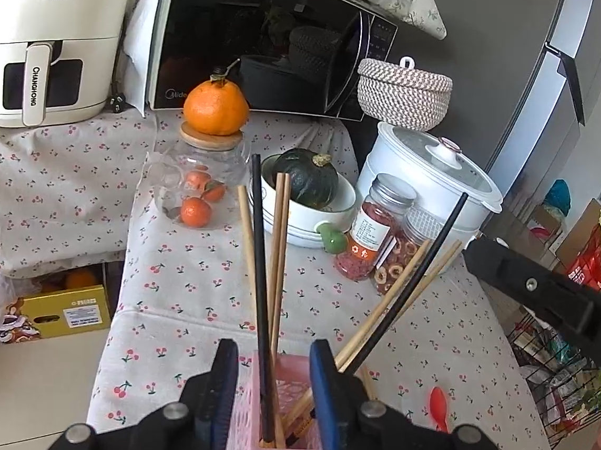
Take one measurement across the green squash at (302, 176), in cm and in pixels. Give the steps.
Actual size ≈ 9.6 cm
Edges: (272, 168), (338, 186)
Apparent size = √((338 - 272)² + (186 - 168)²) = 68 px
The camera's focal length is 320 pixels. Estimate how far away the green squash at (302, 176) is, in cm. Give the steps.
Depth = focal length · actual size / apparent size = 320 · 9.6 / 68 = 45.2 cm
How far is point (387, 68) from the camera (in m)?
0.400
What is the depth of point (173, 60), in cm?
36.7
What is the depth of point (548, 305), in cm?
9.1
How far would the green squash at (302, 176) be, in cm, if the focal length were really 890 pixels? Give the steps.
Depth = focal length · actual size / apparent size = 890 · 9.6 / 68 = 125.6 cm
